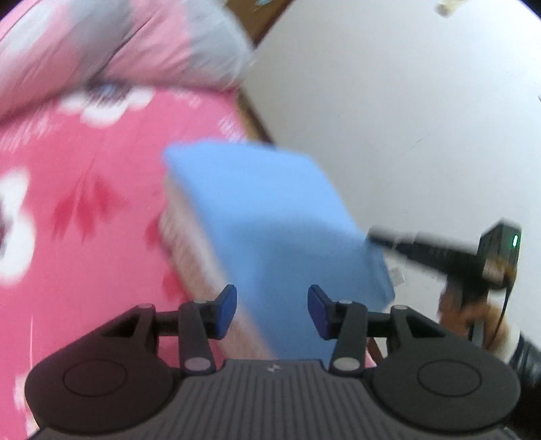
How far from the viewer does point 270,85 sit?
1489 millimetres

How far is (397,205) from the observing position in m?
1.044

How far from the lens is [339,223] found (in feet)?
1.102

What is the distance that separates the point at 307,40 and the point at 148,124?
1276mm

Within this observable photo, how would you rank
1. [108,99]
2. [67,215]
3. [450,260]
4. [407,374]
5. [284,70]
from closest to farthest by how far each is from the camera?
[407,374] → [450,260] → [67,215] → [108,99] → [284,70]

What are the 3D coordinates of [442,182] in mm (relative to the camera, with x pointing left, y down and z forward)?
(-709, -192, 862)

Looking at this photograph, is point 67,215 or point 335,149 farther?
point 335,149

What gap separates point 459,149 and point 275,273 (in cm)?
99.6

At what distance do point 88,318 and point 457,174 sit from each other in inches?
46.71

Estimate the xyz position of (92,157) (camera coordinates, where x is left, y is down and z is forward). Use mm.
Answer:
(309, -123, 339)

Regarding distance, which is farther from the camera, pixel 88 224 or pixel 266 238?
pixel 88 224

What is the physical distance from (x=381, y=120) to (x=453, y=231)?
59.2cm

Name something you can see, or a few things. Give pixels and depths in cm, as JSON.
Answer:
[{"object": "pale floor", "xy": [389, 102], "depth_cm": 96.0}]

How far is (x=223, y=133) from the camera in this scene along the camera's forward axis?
561 mm

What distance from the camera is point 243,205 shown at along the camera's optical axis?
0.259m

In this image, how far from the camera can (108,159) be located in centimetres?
35.7

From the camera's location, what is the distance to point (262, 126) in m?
1.620

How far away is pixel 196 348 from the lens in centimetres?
6.6
